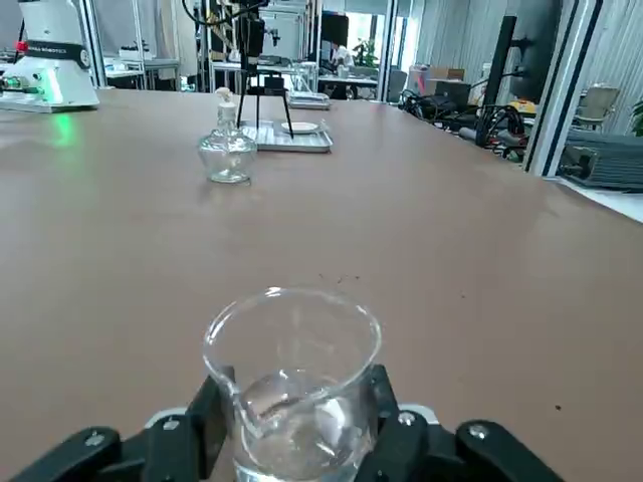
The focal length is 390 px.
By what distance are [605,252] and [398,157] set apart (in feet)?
1.308

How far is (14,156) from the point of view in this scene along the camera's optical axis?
560 millimetres

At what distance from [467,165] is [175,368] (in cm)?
64.3

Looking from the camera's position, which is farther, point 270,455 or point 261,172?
point 261,172

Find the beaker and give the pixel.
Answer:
(292,386)

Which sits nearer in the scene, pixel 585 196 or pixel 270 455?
pixel 270 455

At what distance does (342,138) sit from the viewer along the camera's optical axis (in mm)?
865

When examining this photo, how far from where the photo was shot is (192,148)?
2.231 ft

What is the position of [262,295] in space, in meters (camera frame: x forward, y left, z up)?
(0.272, 0.042, -0.037)

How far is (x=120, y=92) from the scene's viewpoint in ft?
4.667

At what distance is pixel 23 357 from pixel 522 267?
37.1 cm

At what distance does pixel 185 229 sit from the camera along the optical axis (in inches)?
14.60

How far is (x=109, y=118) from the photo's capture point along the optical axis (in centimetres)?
90.2

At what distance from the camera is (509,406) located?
20.1cm

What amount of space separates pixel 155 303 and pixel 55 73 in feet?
3.046

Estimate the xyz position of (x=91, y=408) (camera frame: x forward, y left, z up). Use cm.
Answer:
(18.2, 10.9, -7.8)

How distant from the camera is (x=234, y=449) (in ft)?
0.498

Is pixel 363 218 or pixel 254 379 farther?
pixel 363 218
